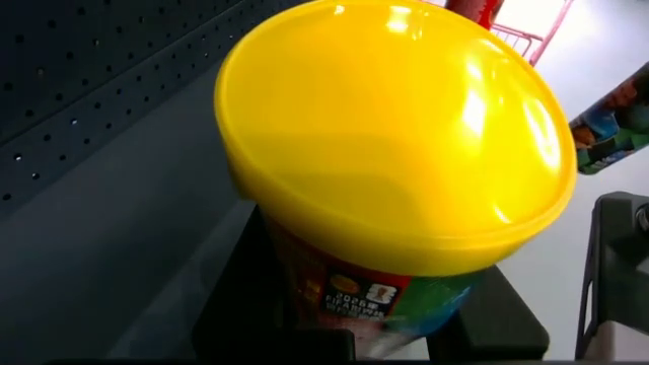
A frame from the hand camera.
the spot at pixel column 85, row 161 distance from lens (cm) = 31
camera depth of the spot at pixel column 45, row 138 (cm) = 29
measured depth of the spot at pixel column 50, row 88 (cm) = 27
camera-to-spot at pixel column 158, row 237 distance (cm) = 27
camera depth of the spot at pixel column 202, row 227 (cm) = 28
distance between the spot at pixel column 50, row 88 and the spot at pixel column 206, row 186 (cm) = 15
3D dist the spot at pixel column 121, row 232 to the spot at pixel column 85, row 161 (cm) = 9
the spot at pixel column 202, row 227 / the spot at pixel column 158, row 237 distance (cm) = 3
